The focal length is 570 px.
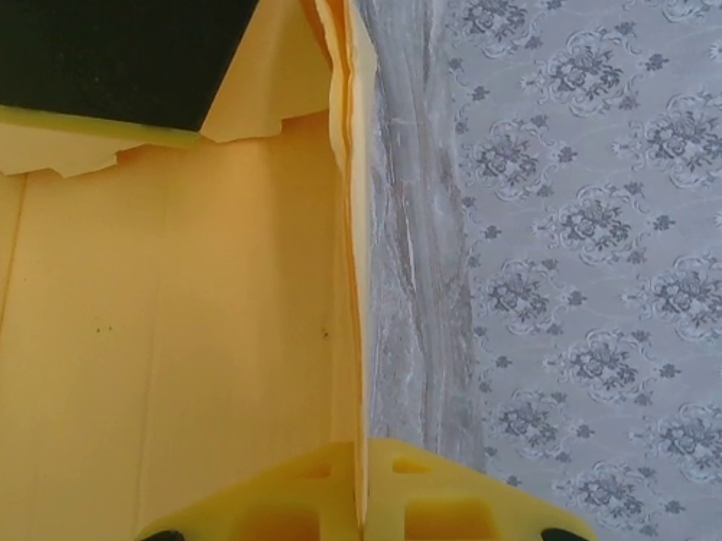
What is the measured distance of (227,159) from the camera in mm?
148

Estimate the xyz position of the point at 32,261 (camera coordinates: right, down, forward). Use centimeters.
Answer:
(-8.5, -0.2, 14.3)

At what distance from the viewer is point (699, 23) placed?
38.2 cm

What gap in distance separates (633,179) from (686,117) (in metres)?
0.06

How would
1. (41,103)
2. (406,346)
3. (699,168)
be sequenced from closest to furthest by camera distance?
1. (41,103)
2. (406,346)
3. (699,168)

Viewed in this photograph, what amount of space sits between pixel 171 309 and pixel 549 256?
382mm

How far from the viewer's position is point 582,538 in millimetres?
63

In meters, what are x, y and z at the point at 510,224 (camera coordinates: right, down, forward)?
(0.125, -0.039, 0.473)

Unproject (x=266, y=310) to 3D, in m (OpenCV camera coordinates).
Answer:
(-0.023, 0.010, 0.138)

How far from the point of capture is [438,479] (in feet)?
0.25

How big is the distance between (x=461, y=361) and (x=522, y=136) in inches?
7.37

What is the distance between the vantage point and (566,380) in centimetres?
47.9

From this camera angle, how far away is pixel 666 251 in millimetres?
423

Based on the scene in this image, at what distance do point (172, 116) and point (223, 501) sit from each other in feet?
0.19

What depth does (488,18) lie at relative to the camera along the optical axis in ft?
1.46

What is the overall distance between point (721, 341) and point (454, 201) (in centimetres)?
22.3

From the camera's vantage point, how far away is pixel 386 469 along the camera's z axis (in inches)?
3.16

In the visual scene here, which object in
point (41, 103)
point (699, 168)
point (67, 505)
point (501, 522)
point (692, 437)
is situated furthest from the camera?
point (692, 437)

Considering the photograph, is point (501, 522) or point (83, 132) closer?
point (501, 522)

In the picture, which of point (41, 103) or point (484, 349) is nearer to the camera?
point (41, 103)

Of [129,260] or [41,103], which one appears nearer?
[41,103]

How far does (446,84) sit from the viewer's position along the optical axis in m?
0.44

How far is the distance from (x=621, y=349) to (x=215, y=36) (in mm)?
454
